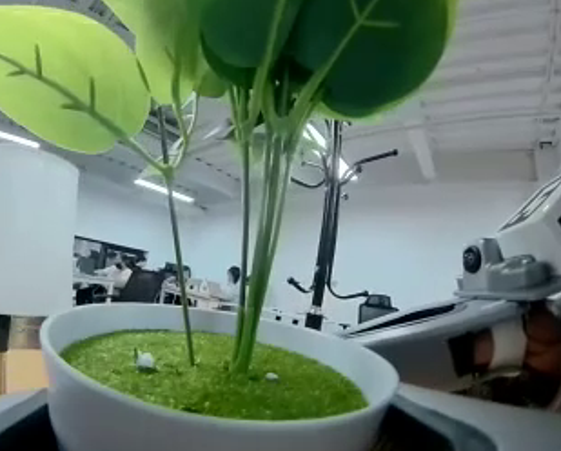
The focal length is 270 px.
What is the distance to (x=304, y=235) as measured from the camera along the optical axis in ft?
14.732

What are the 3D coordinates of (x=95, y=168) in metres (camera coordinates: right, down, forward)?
(-3.483, -1.197, 4.495)

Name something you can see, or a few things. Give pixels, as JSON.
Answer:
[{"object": "pot", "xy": [211, 444]}]

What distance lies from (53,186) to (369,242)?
4.035 m

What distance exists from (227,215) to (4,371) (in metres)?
5.226

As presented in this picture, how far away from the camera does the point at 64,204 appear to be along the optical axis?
0.236 m

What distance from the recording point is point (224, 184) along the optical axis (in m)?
4.987

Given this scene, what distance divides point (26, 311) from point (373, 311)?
12.314 ft

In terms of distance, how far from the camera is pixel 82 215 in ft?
14.407

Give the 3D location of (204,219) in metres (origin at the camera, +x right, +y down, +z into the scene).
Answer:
(-1.593, -0.152, 5.684)

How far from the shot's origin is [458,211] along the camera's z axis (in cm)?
345.6

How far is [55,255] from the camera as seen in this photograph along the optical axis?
0.219 metres

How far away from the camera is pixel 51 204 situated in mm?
217

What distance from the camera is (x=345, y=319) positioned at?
384.6cm
